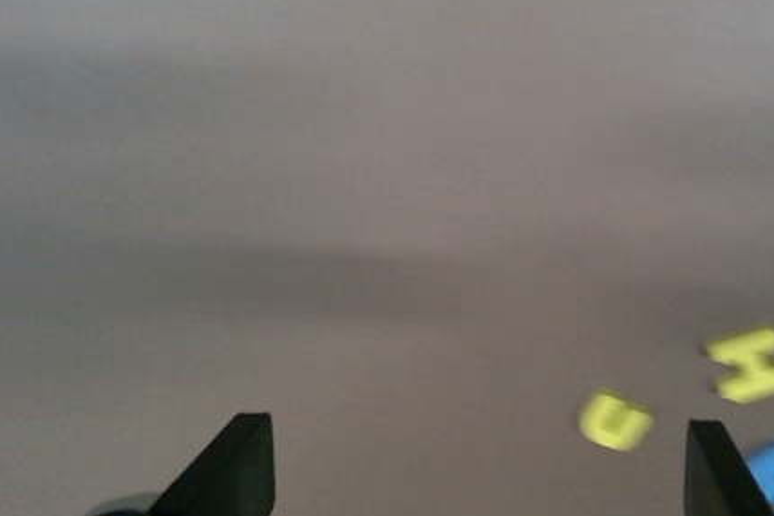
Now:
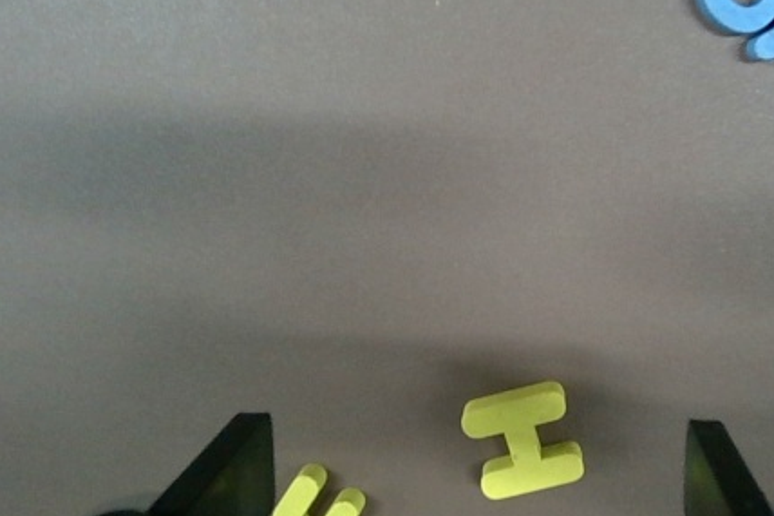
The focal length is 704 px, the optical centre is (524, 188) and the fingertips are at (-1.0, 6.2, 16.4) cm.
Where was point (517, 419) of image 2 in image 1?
[745, 349]
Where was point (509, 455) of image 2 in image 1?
[738, 370]
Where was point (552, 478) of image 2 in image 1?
out of view
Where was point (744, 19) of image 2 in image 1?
out of view
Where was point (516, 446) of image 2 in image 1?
[745, 365]
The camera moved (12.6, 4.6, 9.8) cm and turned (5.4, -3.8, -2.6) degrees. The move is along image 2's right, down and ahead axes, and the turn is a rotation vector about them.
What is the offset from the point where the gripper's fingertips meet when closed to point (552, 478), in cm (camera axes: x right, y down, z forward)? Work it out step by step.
Same point in image 1: out of view, so can't triangulate
Depth ≈ 20.8 cm
Right of the camera = (x - centre x) × depth / focal length = (552 - 524) × 20.8 / 704 = 0.8 cm
Down from the camera = (y - centre y) × depth / focal length = (478 - 188) × 20.8 / 704 = 8.6 cm
From the fingertips = (right, down, depth) - fingertips = (0.8, 8.6, 20.8) - (-1.0, 6.2, 16.4) = (1.8, 2.4, 4.4) cm
Would closing now pinch that exact spot? no
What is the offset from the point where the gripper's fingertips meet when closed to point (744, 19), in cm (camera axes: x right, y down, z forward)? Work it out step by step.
Same point in image 1: out of view, so can't triangulate
Depth ≈ 18.9 cm
Right of the camera = (x - centre x) × depth / focal length = (744 - 524) × 18.9 / 704 = 5.9 cm
Down from the camera = (y - centre y) × depth / focal length = (19 - 188) × 18.9 / 704 = -4.5 cm
From the fingertips = (right, down, depth) - fingertips = (5.9, -4.5, 18.9) - (-1.0, 6.2, 16.4) = (6.9, -10.7, 2.5) cm
Would closing now pinch that exact spot? no
